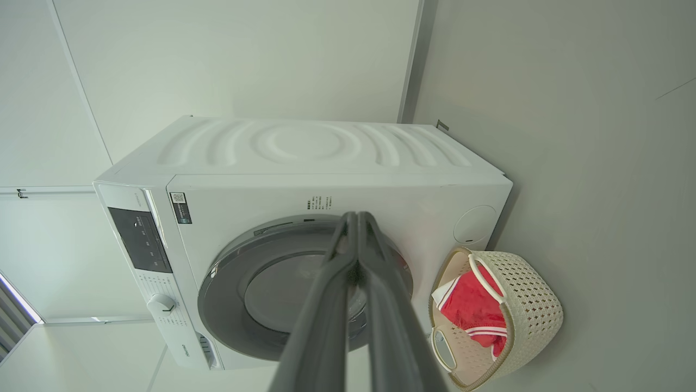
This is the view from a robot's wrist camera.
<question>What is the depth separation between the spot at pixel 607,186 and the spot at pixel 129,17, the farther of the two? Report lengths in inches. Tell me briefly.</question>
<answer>Close to 13.2 inches.</answer>
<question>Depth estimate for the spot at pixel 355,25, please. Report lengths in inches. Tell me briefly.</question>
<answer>29.3 inches from the camera.</answer>
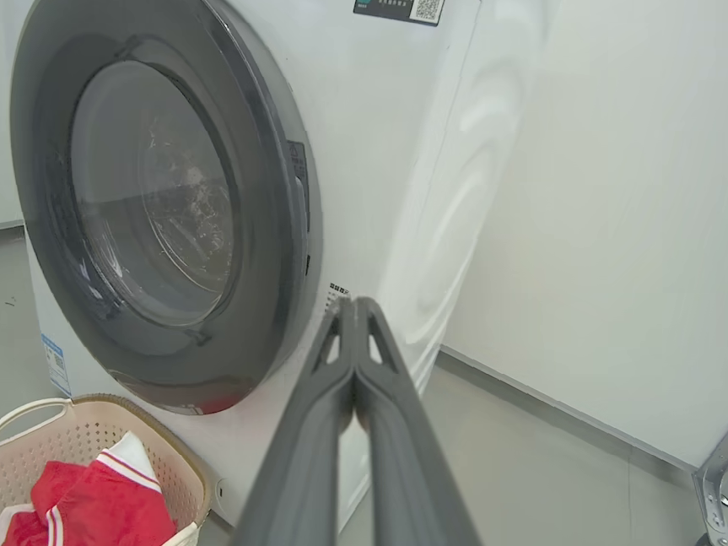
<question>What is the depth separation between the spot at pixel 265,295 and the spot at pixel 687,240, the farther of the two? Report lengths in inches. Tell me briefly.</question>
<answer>Close to 14.4 inches.</answer>
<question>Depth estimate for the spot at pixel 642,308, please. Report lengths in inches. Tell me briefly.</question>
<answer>30.6 inches from the camera.</answer>
